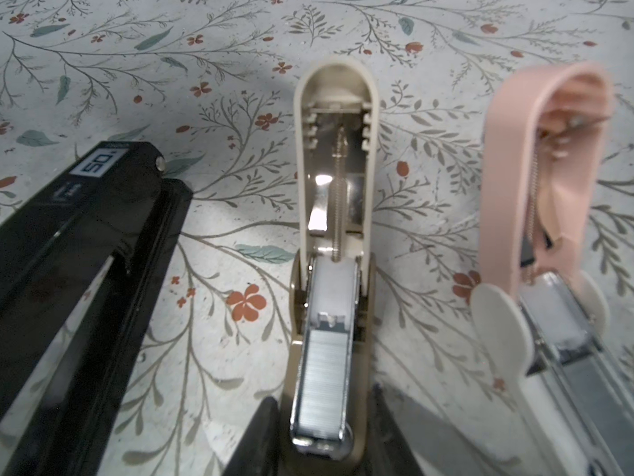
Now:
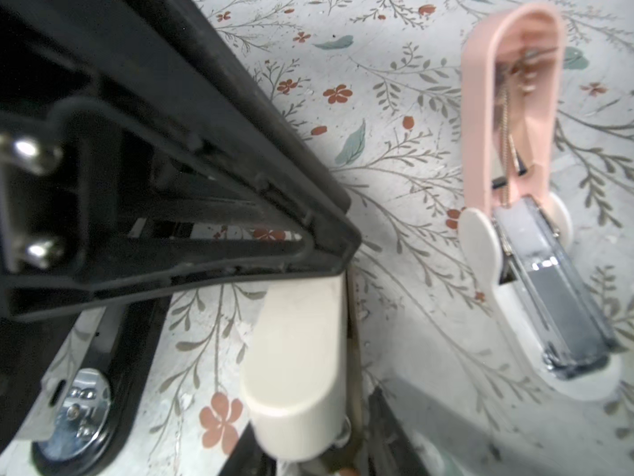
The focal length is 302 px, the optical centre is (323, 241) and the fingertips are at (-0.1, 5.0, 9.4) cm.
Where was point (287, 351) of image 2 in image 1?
out of view
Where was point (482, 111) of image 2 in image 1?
[517, 181]
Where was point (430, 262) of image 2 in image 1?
[439, 339]
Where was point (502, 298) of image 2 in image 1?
[531, 394]
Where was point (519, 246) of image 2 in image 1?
[549, 332]
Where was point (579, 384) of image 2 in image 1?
out of view
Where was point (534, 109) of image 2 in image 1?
[565, 178]
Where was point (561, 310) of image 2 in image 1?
[607, 418]
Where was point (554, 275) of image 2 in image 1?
[593, 372]
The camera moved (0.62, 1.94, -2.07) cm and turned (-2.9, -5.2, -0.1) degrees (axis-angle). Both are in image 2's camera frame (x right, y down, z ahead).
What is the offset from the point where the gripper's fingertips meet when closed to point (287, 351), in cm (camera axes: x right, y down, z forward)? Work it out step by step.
Same point in image 1: out of view, so can't triangulate
Depth ≈ 6.9 cm
Right of the camera ≈ -0.8 cm
Down from the camera ≈ 2.3 cm
Offset = (right, down, depth) − fingertips = (-0.8, 2.3, 6.9) − (-0.1, 5.0, 9.4) = (-0.7, -2.7, -2.5) cm
If I closed now, would that point be between the fingertips? no
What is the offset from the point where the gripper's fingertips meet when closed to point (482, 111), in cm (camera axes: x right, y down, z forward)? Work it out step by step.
Same point in image 1: (517, 181)
Lens distortion: small
With the camera's turn undone = (517, 181) rotated by (2.9, 5.2, 0.1) degrees = (561, 161)
Disparity in x = 561 − 482 = 79 px
Pixels from centre = 561 − 323 = 238 px
Depth = (focal length × move right − pixels from centre × move ahead) ÷ disparity = (302 × 0.62 − 238 × (-2.07)) ÷ 79 = (187.24 − (-492.66)) ÷ 79 = 679.9 ÷ 79 = 8.6 cm
Right of the camera ≈ 4.6 cm
Down from the camera ≈ -3.5 cm
Offset = (right, down, depth) − fingertips = (4.6, -3.5, 8.6) − (-0.1, 5.0, 9.4) = (4.7, -8.5, -0.8) cm
If I closed now, would that point be between the fingertips? no
